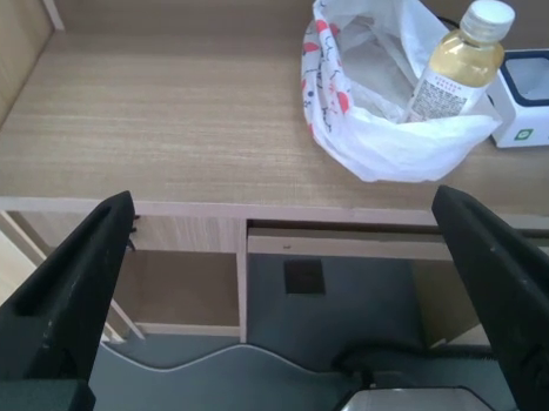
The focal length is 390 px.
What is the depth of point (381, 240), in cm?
49.2
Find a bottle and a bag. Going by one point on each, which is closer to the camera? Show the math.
Bottle: pixel (466, 59), depth: about 33.6 cm
Bag: pixel (372, 39), depth: about 55.3 cm
Comparison: 33.6 < 55.3
Closer: bottle
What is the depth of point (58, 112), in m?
0.48
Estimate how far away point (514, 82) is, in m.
0.44
